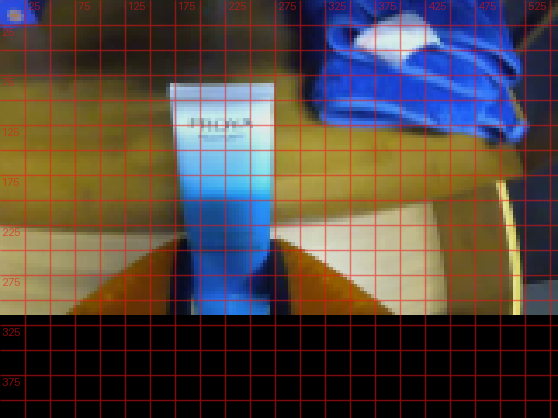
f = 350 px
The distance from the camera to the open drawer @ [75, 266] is 26.9 cm.
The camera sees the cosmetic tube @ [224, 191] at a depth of 11.9 cm.
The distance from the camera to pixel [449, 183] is 23.5 cm.
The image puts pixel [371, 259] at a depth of 32.0 cm.
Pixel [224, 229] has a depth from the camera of 12.4 cm.
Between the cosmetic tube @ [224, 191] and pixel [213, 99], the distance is 3.6 cm.
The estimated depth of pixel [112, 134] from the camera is 20.6 cm.
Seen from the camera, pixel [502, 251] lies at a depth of 25.4 cm.
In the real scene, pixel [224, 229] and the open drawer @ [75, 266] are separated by 23.3 cm, point to point.
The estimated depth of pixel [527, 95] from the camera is 24.7 cm.
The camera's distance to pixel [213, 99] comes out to 10.6 cm.
